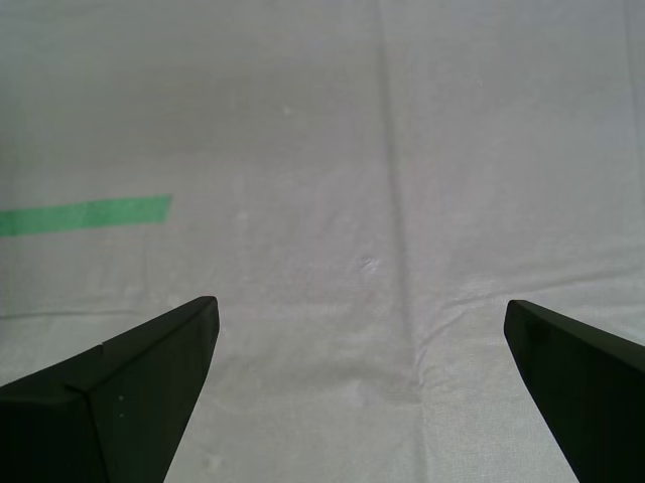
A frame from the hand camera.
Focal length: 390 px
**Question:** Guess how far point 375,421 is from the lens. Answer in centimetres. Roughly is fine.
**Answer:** Approximately 28 centimetres.

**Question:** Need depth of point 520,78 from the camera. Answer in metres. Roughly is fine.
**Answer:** 0.27 metres, roughly.

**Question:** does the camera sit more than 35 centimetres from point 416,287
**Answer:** no

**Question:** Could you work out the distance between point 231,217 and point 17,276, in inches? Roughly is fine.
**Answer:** That's roughly 6 inches.

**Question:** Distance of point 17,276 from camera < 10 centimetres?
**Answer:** no

